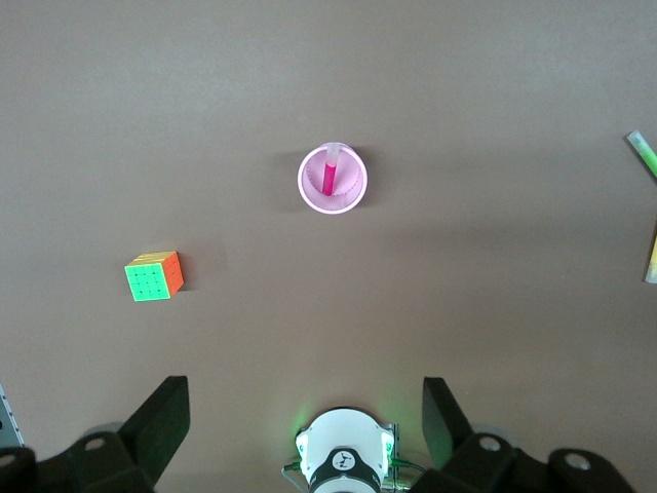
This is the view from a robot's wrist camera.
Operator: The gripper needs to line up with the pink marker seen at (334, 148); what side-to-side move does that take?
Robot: 1.3 centimetres to the right
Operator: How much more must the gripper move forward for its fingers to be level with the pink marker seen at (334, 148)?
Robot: 36.3 centimetres
